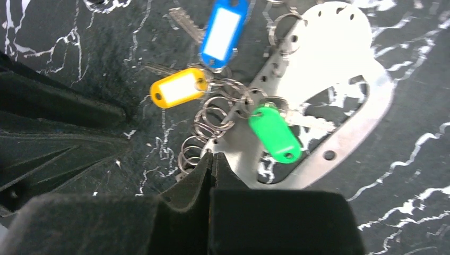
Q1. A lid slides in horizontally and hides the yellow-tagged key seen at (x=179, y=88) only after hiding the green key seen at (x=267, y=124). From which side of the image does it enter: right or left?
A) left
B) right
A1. B

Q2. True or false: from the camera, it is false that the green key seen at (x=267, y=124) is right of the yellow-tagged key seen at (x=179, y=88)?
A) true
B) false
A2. B

